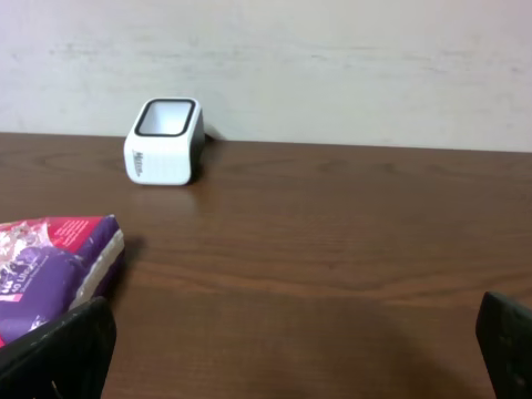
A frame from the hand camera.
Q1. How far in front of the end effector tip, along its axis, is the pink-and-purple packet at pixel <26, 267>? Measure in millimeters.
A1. approx. 144 mm

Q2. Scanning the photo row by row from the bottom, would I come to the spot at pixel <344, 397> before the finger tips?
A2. yes

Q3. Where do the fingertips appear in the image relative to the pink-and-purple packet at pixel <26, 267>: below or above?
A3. below

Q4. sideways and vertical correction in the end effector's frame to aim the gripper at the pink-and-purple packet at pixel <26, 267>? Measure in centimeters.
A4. left by 19.6 cm, down by 8.4 cm

